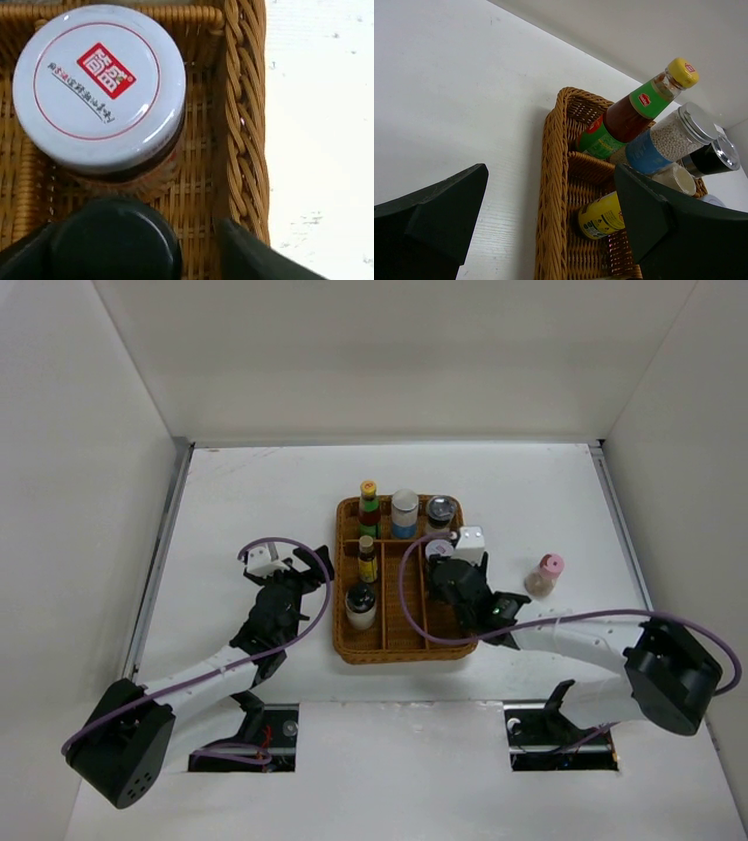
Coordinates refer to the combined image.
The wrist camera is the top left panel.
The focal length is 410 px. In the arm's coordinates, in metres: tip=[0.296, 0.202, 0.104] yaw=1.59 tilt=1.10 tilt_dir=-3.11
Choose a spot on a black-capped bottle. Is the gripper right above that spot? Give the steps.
Black-capped bottle: pixel (115, 264)
Spot straight below the gripper: (139, 229)
Gap right in the picture ~ -0.004 m
Gap up in the picture ~ -0.013 m
Picture right, in the arm's axes = (cos(yaw), sin(yaw)) = (cos(1.59), sin(1.59)) = (-0.019, 1.000)
Picture up, in the arm's axes = (-sin(yaw), cos(yaw)) = (-1.000, -0.019)
Move = gap right * picture right + gap up * picture up = -0.004 * (-0.019, 1.000) + (-0.013) * (-1.000, -0.019) = (0.013, -0.004) m
New position = tip + move = (0.296, 0.202) + (0.013, -0.004) = (0.309, 0.198) m
Distance to move = sqrt(0.013**2 + (-0.004)**2) = 0.014 m
Lined up (within 0.02 m)? 0.014 < 0.02, so yes
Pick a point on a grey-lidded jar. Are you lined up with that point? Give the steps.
Grey-lidded jar: pixel (100, 91)
Spot straight below the gripper: (139, 229)
Gap right in the picture ~ -0.010 m
Gap up in the picture ~ 0.045 m
Picture right, in the arm's axes = (cos(yaw), sin(yaw)) = (cos(1.59), sin(1.59)) = (-0.019, 1.000)
Picture up, in the arm's axes = (-sin(yaw), cos(yaw)) = (-1.000, -0.019)
Move = gap right * picture right + gap up * picture up = -0.010 * (-0.019, 1.000) + 0.045 * (-1.000, -0.019) = (-0.045, -0.011) m
New position = tip + move = (0.296, 0.202) + (-0.045, -0.011) = (0.251, 0.191) m
Distance to move = sqrt((-0.045)**2 + (-0.011)**2) = 0.046 m
Lined up (within 0.02 m)? 0.046 >= 0.02, so no
